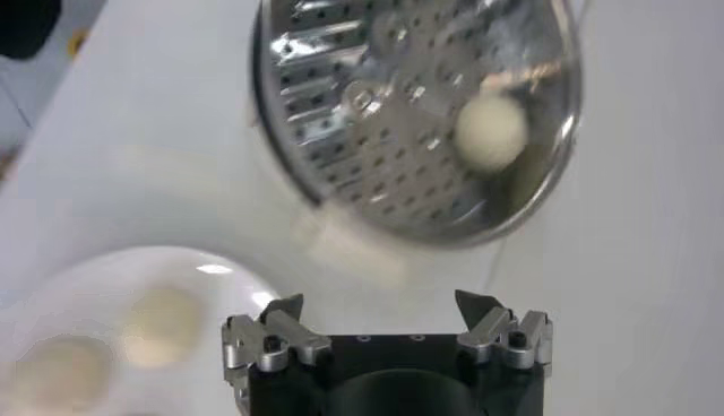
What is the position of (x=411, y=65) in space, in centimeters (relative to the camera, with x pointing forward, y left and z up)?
(36.3, -4.5, 14.6)

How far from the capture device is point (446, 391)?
0.129 m

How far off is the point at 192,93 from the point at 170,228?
155 millimetres

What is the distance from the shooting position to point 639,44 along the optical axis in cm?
69.0

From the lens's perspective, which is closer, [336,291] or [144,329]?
[144,329]

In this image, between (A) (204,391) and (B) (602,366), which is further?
(B) (602,366)

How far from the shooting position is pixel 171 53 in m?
0.413

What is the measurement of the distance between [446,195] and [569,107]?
14.4cm

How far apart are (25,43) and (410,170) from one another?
2.930ft

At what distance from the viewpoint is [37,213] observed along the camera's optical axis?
36.8cm

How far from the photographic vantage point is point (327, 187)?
0.307 meters

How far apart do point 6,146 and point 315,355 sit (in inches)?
39.80

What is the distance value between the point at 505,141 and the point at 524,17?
0.132 m

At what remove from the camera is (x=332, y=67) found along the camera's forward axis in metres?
0.332

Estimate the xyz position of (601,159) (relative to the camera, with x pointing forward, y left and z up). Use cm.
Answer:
(65.5, -41.9, 9.7)

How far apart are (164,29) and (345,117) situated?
0.809 ft

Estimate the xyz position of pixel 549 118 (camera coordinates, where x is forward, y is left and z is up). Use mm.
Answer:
(370, -184, 96)

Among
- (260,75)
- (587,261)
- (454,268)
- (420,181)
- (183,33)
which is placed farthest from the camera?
(587,261)

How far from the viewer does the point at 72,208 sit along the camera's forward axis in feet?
1.244

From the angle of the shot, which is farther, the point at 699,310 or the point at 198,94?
the point at 699,310

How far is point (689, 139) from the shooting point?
755 mm

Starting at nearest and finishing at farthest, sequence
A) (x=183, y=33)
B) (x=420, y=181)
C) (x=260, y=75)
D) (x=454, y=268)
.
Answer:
1. (x=260, y=75)
2. (x=420, y=181)
3. (x=183, y=33)
4. (x=454, y=268)

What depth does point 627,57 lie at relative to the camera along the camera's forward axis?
0.679m
